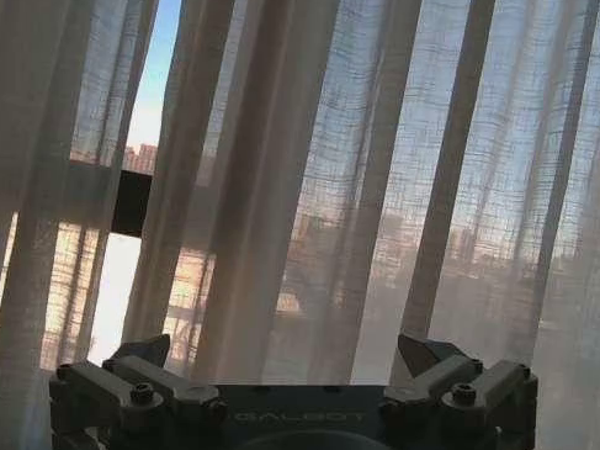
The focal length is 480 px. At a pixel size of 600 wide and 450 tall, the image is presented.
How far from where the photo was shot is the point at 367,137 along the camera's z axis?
5499mm

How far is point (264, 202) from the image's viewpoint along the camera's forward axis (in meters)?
5.33

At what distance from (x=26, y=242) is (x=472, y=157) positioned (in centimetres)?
497.4

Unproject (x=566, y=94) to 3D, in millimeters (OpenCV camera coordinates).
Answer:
(2846, -1402, 5396)

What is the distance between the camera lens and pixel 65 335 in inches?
201.31

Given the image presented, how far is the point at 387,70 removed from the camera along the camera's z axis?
17.959 ft

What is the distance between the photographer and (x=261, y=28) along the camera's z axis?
17.788ft

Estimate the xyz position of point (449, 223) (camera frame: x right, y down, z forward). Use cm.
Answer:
(156.4, -1.1, 522.3)

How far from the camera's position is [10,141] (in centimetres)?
502.8

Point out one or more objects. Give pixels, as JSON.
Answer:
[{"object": "window frame bar", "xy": [129, 202]}]

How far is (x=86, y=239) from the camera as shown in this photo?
5.24 meters

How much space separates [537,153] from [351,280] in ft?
8.08

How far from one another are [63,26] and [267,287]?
3.70 meters

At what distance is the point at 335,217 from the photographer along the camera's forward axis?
538.3 cm

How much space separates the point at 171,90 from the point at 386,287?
10.674 feet
